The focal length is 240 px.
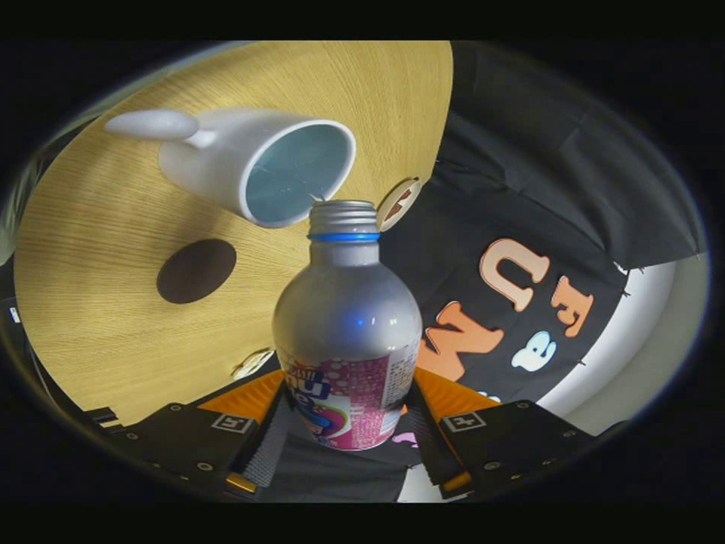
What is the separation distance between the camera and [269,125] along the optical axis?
84 mm

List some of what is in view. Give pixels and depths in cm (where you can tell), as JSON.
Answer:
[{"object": "dark round coaster", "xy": [196, 270], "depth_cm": 20.8}, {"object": "white cup", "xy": [264, 162]}, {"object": "silver bottle", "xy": [345, 317], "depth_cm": 8.7}, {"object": "wooden table", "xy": [102, 249]}]

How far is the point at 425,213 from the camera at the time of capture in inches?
33.92

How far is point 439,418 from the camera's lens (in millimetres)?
79

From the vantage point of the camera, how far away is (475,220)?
0.84m

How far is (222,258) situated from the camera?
0.23 meters

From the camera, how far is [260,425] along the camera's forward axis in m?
0.07

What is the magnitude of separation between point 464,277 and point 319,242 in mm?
831

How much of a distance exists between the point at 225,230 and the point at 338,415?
21.3cm

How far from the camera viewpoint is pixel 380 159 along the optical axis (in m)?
0.40

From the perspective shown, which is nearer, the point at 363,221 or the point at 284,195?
the point at 363,221

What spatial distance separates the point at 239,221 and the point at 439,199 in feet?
2.65

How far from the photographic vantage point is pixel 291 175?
0.492ft

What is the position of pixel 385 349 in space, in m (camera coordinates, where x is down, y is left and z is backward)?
(0.034, -0.009, -0.090)

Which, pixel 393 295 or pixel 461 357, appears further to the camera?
pixel 461 357

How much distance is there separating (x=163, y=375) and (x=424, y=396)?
36.2 cm

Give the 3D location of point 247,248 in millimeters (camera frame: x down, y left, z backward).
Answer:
(-32, 136, -265)

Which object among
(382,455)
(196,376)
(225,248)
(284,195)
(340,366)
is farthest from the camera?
(382,455)
